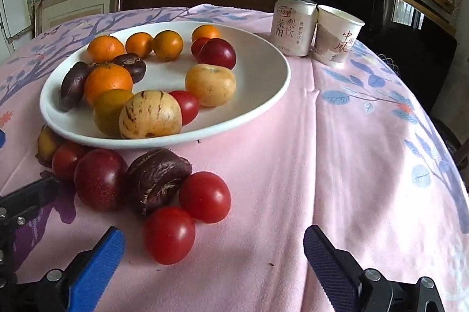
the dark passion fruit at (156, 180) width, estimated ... 0.031 metres
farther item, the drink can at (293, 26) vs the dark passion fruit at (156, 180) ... the drink can
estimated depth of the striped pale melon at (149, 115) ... 0.122 metres
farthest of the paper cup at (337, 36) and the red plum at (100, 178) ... the paper cup
